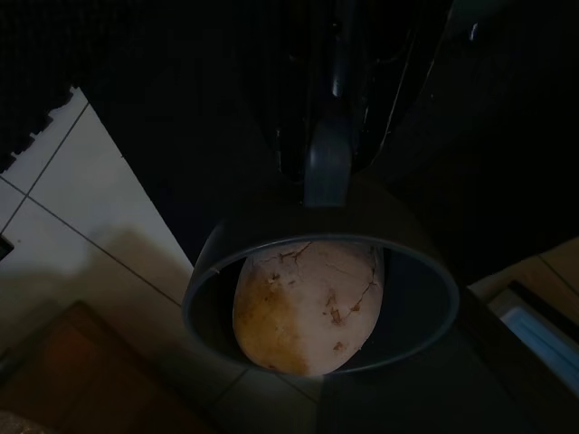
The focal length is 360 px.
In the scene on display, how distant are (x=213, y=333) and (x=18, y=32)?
0.61 metres

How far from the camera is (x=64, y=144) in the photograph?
644 millimetres

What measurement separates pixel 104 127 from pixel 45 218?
0.23 metres

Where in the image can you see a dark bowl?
(417,300)

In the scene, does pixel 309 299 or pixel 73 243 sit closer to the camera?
pixel 309 299

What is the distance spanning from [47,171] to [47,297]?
0.29 m

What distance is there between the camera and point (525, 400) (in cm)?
22.0

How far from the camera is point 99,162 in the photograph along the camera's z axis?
658mm

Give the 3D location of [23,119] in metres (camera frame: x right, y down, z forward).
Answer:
(-0.450, -0.176, 0.604)

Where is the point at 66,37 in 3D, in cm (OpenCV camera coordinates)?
(-33.7, -28.3, 54.1)

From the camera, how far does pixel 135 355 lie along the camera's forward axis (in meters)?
0.73

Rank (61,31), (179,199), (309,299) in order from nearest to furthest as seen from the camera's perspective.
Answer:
(309,299) < (61,31) < (179,199)

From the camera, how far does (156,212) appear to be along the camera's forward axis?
70.0 cm

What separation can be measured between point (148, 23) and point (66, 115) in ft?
0.71

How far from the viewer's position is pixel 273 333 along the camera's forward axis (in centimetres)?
12.4

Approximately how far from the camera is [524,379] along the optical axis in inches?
9.47

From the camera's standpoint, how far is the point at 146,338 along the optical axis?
81.8 centimetres
